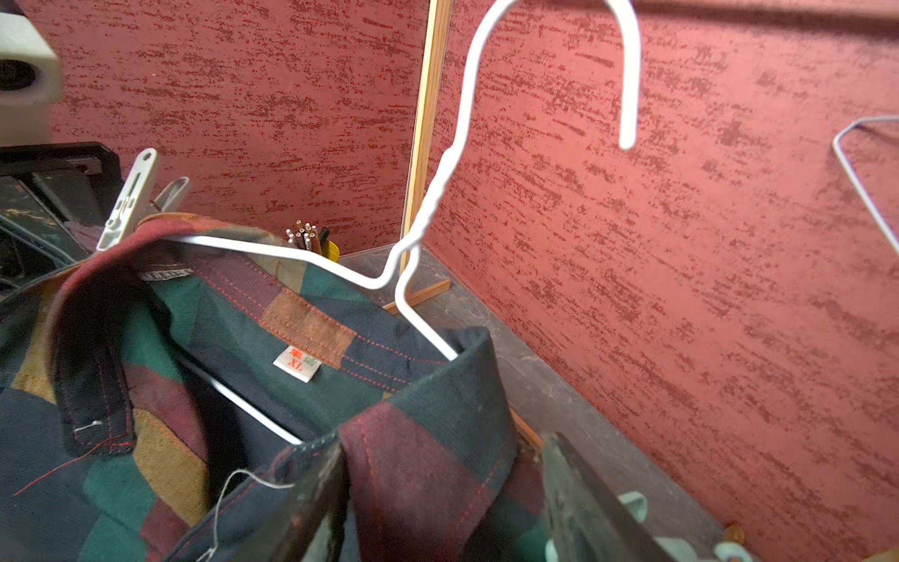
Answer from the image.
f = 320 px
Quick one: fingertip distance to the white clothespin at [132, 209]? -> 0.178 metres
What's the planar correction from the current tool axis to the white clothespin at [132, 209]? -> 0.150 metres left and 0.047 metres up
